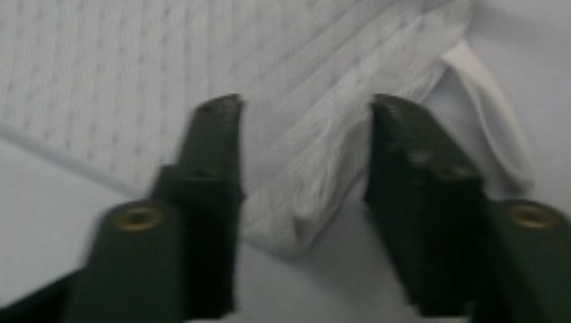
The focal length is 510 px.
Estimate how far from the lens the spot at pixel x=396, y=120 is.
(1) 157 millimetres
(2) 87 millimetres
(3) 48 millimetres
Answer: 2
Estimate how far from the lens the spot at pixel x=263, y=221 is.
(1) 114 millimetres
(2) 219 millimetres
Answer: 1
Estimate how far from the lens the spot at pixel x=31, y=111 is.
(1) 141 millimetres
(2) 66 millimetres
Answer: 1
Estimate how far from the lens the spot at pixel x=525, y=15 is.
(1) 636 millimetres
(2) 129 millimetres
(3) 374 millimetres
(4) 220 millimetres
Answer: 2
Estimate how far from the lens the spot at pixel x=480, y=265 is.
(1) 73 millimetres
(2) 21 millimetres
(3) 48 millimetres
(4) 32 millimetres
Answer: 1
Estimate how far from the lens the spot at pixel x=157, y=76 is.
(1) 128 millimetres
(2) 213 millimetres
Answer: 1
